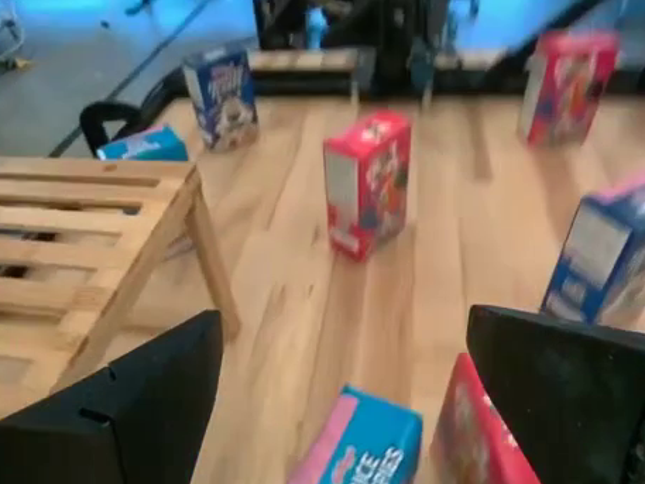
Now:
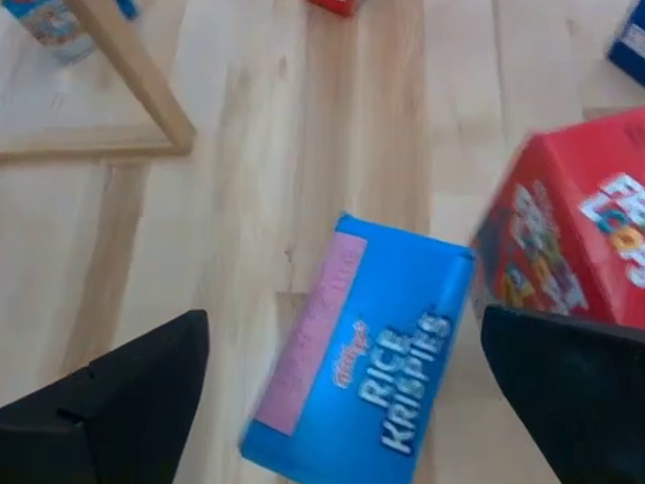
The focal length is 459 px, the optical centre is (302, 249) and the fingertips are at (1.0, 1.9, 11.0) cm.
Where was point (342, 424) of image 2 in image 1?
out of view
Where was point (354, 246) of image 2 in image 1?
[351, 402]
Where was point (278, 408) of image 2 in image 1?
out of view
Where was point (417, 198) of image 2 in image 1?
[401, 393]
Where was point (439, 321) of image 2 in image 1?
[397, 452]
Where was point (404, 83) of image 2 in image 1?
[398, 313]
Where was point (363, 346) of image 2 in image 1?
[351, 461]
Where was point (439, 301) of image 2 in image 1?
[400, 440]
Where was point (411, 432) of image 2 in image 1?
out of view
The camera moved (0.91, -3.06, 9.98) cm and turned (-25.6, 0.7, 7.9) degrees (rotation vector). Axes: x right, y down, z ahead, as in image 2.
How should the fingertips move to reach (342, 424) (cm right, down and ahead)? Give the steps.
Match in image 1: out of view, so can't triangulate
Depth ≈ 11.4 cm
Right of the camera = (x - centre x) * depth / focal length = (342 - 302) * 11.4 / 459 = 1.0 cm
Down from the camera = (y - centre y) * depth / focal length = (424 - 249) * 11.4 / 459 = 4.3 cm
From the fingertips = (right, down, depth) - fingertips = (1.0, 4.3, 11.4) - (1.0, 1.9, 11.0) = (0.0, 2.4, 0.4) cm
Between the fingers? no
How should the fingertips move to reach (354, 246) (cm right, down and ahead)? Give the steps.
Match in image 1: (351, 402)
Lens distortion: small
Without the rotation = (351, 402) rotated by (25.6, -0.7, -7.9) degrees = (349, 184)
Shift in y = 184 - 246 = -62 px
Pixels from centre = 184 - 249 = -65 px
Depth = (focal length * move down - pixels from centre * move ahead) / shift = (459 * (-3.06) - (-65) * 9.98) / (-62) = (-1404.54 - (-648.7)) / (-62) = -755.84 / (-62) = 12.2 cm
Right of the camera = (x - centre x) * depth / focal length = (354 - 302) * 12.2 / 459 = 1.4 cm
Down from the camera = (y - centre y) * depth / focal length = (246 - 249) * 12.2 / 459 = -0.1 cm
From the fingertips = (right, down, depth) - fingertips = (1.4, -0.1, 12.2) - (1.0, 1.9, 11.0) = (0.4, -2.0, 1.2) cm
Between the fingers? no
